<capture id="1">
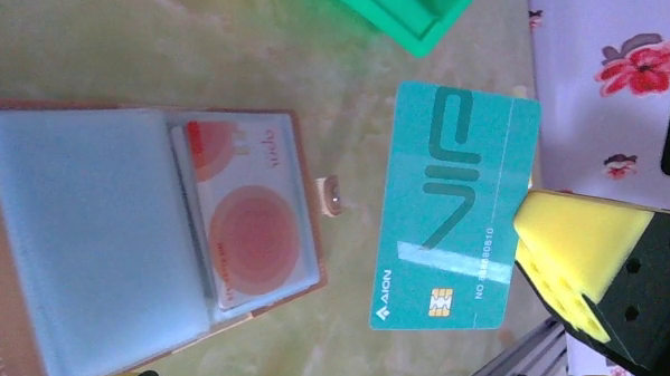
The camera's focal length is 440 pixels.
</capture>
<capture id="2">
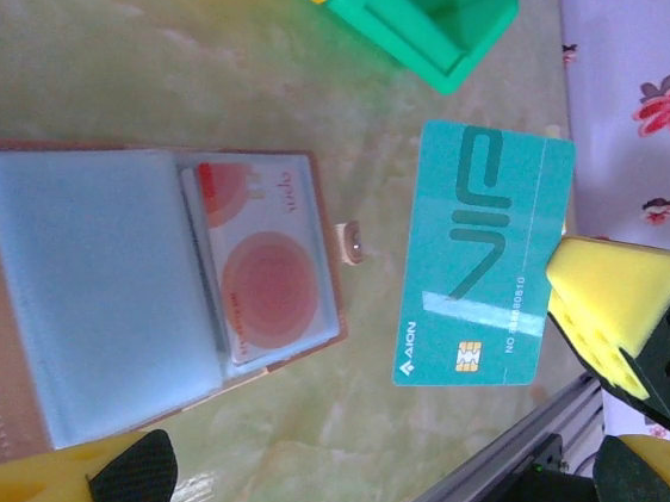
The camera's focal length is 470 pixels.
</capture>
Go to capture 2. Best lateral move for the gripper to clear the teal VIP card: left.
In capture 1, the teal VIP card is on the right.
